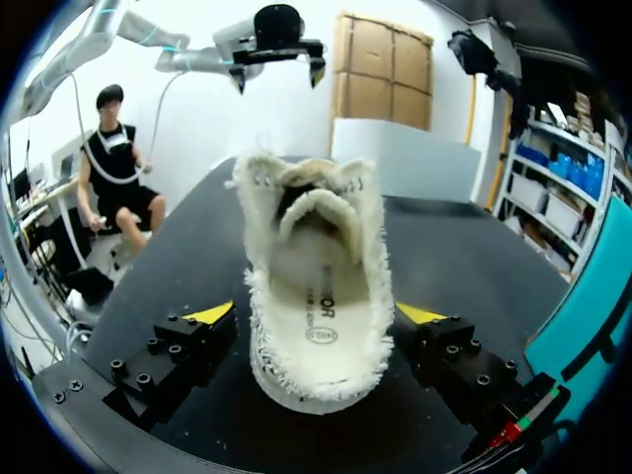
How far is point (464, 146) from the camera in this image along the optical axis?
1.155ft

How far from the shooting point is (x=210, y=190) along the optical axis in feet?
1.19

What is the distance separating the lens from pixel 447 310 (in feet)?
0.48

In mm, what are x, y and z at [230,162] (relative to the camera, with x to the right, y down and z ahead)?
(-265, -220, 583)

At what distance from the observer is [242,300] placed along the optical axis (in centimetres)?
14.9

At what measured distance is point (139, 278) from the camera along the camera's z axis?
14.7cm

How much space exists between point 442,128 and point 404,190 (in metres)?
1.60

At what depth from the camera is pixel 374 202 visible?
0.376 feet

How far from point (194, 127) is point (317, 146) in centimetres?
95.5

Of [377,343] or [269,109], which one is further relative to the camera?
[269,109]

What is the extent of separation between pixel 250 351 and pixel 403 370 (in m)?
0.10

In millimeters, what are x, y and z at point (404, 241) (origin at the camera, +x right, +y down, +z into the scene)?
(109, 9, 245)

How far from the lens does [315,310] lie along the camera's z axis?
0.11m

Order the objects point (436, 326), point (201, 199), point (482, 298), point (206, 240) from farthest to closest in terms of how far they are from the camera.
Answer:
1. point (201, 199)
2. point (206, 240)
3. point (482, 298)
4. point (436, 326)

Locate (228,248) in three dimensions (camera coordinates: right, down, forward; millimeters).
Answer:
(-92, 15, 206)

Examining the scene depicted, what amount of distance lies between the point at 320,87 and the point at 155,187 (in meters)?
1.55

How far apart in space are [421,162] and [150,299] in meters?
0.46

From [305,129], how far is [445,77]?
4.478ft

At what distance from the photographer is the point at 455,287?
6.78 inches

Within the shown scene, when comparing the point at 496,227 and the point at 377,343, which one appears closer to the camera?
the point at 377,343

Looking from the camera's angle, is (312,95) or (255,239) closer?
(255,239)

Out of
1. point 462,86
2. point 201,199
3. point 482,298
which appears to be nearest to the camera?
point 482,298

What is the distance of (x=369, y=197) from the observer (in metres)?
0.12
